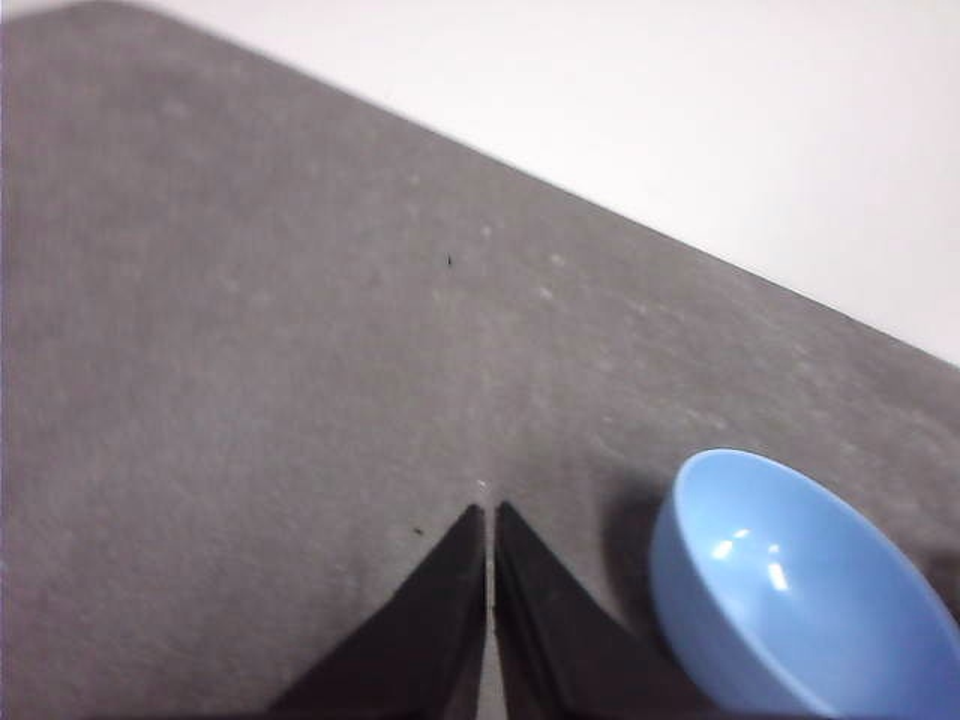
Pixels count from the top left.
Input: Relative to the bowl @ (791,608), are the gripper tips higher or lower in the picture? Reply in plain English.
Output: In the picture, the gripper tips appear higher than the bowl @ (791,608).
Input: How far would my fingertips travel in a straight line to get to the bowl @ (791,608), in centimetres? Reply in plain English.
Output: About 25.2 cm.
